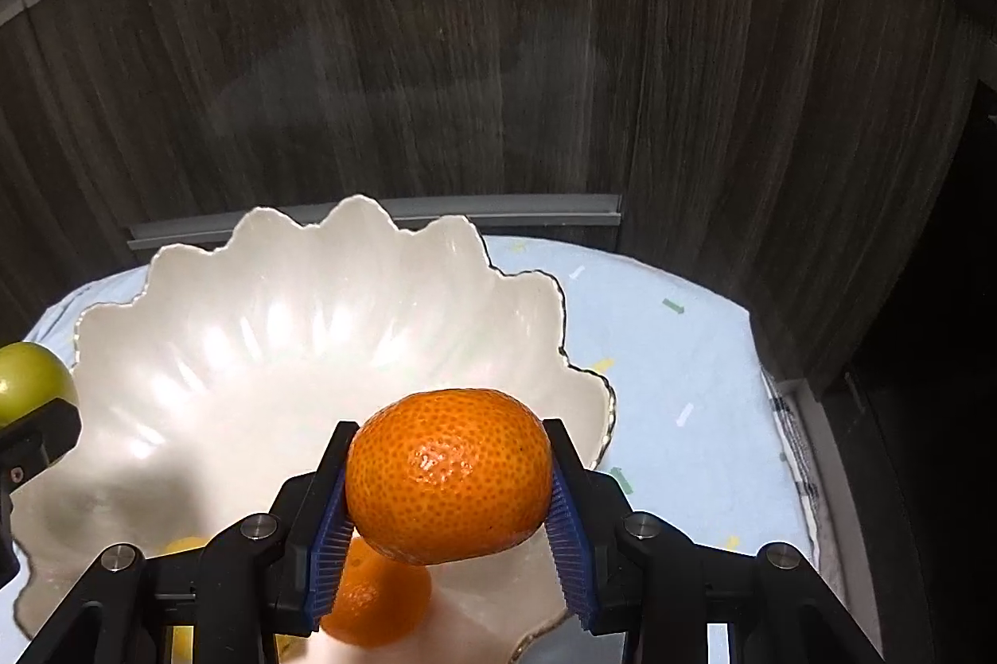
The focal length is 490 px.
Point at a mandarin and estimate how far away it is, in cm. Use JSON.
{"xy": [447, 476], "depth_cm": 8.4}
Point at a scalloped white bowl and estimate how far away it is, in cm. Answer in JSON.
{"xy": [217, 386], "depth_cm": 26.0}
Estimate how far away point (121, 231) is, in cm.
50.9
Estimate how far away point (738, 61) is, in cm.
33.1
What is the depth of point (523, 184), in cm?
44.8
